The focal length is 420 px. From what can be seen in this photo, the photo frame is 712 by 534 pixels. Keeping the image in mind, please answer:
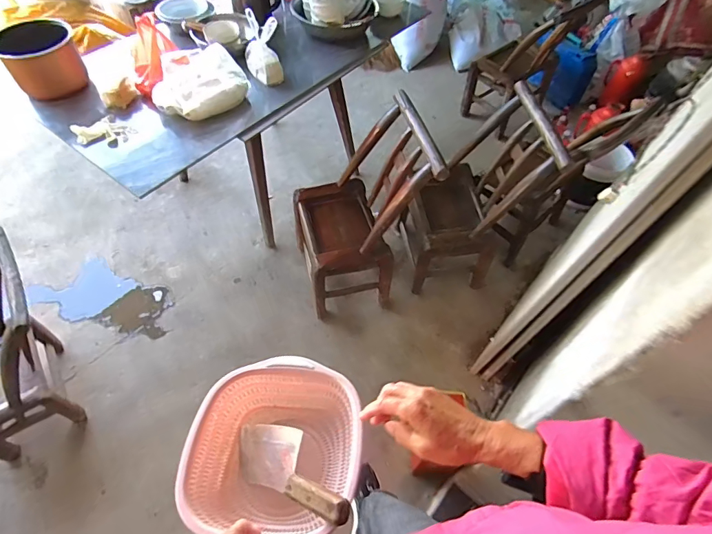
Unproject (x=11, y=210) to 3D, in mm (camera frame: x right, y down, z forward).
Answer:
(-1735, -282, 2108)

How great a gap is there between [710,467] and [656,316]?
22.5 centimetres

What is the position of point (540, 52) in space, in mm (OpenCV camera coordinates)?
(1067, -1242, 2425)

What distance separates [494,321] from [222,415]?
1.52m

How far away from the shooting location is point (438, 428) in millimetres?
439

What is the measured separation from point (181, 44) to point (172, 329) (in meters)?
1.19

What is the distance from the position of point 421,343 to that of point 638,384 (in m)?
1.18

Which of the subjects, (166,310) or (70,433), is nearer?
(70,433)

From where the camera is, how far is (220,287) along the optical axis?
1.86 meters

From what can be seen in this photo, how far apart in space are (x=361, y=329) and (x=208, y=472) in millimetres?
1159

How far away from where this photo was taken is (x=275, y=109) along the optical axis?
1683 millimetres

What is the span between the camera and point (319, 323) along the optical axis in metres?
1.67

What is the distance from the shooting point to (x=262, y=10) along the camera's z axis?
1.73 metres

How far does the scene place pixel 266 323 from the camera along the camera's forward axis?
1.76m

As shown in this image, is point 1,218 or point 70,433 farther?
point 1,218

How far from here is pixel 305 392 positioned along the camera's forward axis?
66.4cm

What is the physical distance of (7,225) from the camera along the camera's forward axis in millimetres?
2048

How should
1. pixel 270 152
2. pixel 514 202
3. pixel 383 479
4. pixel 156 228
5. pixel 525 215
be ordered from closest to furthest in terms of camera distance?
pixel 383 479 → pixel 514 202 → pixel 525 215 → pixel 156 228 → pixel 270 152

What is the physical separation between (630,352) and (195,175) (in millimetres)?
2247

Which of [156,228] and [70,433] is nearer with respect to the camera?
[70,433]

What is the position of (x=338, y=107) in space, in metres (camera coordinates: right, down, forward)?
(-0.084, -0.765, 2.002)

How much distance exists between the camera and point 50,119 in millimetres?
1421

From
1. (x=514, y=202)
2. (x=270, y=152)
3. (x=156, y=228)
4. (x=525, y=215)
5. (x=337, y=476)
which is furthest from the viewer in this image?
(x=270, y=152)
